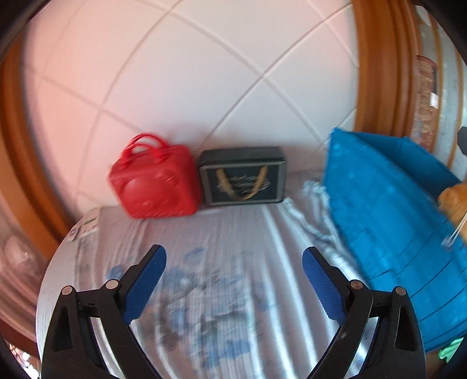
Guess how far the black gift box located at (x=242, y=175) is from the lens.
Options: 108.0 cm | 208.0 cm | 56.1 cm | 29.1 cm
56.1 cm
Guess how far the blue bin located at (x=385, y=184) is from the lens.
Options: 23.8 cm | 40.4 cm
23.8 cm
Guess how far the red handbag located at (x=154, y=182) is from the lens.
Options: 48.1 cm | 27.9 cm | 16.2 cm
48.1 cm
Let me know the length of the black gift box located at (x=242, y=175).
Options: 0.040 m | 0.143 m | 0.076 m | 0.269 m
0.269 m
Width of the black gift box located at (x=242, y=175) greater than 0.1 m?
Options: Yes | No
Yes
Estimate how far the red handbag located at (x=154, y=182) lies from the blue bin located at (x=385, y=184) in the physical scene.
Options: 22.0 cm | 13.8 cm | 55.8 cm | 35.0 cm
55.8 cm
